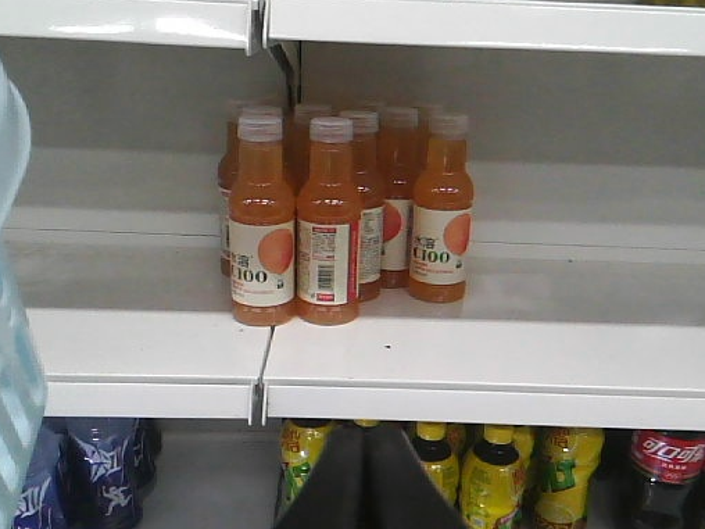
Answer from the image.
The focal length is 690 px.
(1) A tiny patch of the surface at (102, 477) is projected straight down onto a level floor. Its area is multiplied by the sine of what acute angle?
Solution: 1°
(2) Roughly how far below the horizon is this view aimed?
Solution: 21°
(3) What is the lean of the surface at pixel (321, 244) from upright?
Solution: 1°
